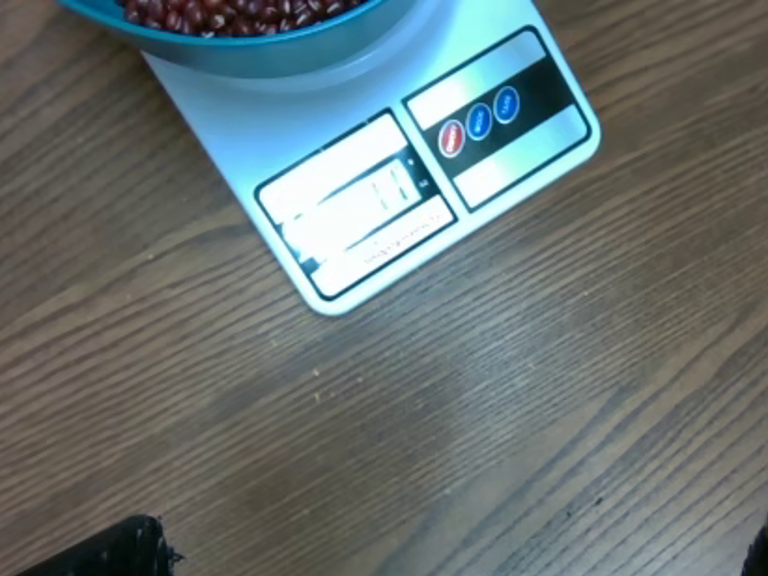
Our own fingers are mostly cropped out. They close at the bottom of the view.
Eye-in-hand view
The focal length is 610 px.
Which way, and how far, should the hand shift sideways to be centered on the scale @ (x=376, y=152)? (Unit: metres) 0.038 m to the left
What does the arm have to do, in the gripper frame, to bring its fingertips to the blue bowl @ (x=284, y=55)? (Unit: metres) 0.060 m to the left, 0.068 m up, 0.150 m forward
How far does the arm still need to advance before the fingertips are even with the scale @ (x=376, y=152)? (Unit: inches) 7.7 in
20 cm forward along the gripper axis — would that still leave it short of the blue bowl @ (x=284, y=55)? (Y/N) N
